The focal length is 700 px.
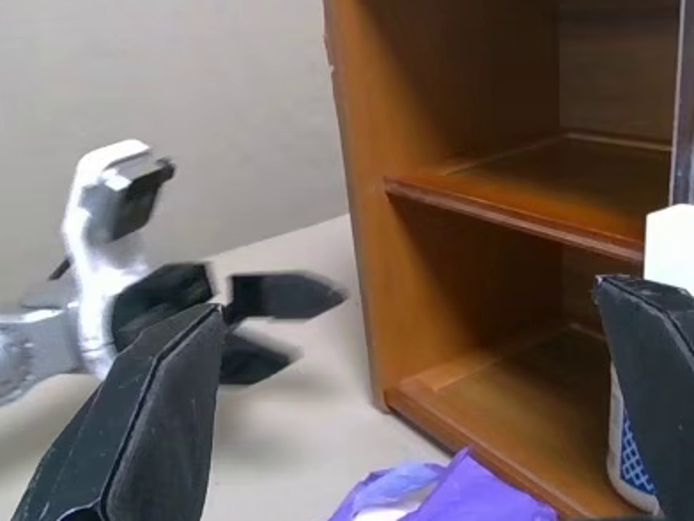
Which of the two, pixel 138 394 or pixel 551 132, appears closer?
pixel 138 394

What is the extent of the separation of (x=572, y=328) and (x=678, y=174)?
27.8cm

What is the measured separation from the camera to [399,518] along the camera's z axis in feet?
0.832

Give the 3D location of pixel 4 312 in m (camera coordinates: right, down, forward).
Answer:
(-0.180, 0.028, 0.358)

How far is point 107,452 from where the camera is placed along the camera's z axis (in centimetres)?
7.2

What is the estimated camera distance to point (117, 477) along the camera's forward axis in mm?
70

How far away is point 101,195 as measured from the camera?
335 millimetres

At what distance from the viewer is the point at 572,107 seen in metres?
0.464

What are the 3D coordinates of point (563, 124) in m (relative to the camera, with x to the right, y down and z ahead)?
(0.145, -0.091, 0.471)

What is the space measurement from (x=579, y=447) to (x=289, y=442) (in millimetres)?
161

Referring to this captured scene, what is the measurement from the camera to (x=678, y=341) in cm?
8.4

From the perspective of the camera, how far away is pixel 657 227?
23.0 centimetres

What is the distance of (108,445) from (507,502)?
0.728ft

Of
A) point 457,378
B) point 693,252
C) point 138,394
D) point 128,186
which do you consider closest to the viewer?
point 138,394

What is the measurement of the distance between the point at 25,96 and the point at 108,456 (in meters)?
0.783

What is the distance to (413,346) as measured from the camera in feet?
1.452

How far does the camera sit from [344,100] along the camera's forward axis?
377 millimetres

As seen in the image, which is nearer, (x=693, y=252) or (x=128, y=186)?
(x=693, y=252)

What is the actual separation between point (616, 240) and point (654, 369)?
0.622 feet

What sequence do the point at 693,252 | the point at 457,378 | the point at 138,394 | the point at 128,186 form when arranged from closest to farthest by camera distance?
1. the point at 138,394
2. the point at 693,252
3. the point at 128,186
4. the point at 457,378

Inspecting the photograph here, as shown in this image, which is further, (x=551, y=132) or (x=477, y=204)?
(x=551, y=132)

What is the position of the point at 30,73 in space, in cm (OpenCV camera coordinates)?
(-34.7, -20.5, 74.9)

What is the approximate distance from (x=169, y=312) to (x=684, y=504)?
296 millimetres
